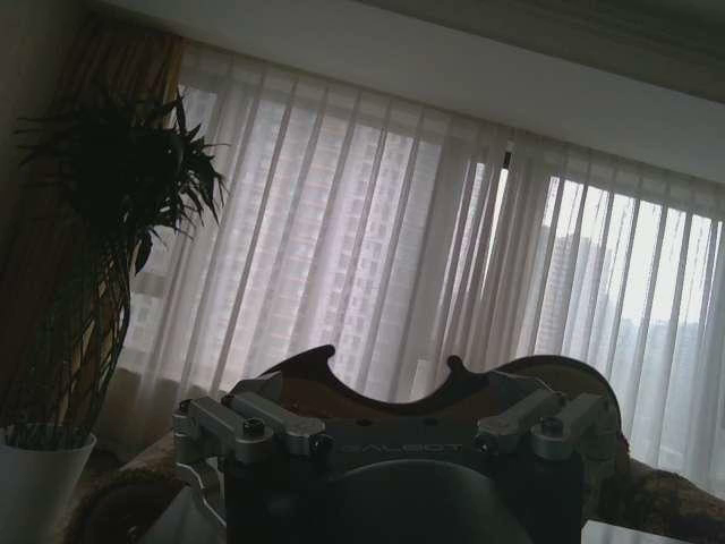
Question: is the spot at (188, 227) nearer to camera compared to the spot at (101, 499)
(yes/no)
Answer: no

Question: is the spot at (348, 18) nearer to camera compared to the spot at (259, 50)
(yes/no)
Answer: yes

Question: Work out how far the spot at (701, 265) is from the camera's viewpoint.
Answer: 9.0 ft

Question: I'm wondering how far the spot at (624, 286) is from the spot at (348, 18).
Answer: 7.1 ft

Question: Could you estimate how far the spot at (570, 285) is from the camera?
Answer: 8.7 ft

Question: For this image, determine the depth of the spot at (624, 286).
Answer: 8.8 ft

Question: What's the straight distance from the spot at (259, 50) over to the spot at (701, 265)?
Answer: 9.5 ft

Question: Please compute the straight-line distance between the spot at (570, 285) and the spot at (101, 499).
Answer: 8.3 ft

